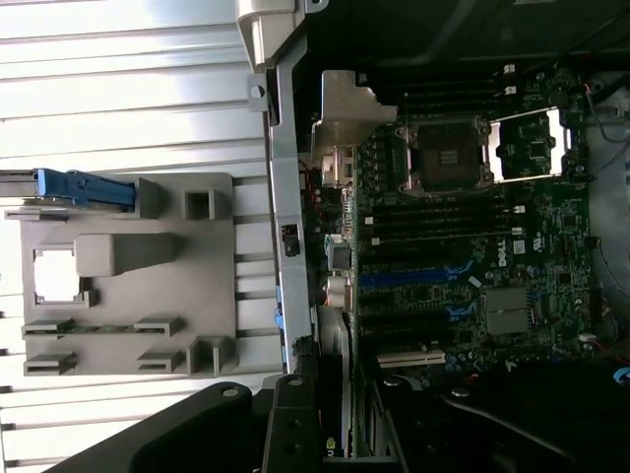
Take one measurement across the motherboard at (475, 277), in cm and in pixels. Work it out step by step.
Actual size ≈ 25.7 cm
Edge pixels: (458, 115), (485, 368)
Apparent size = √((485 − 458)² + (368 − 115)²) = 254 px
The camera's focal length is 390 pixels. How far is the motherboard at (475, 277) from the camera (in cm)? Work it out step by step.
Depth = focal length × actual size / apparent size = 390 × 25.7 / 254 = 39.5 cm
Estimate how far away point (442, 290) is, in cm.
39.0
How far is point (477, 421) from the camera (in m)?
0.092
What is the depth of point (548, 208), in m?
0.390
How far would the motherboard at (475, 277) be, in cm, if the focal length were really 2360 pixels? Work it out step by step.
Depth = focal length × actual size / apparent size = 2360 × 25.7 / 254 = 238.8 cm
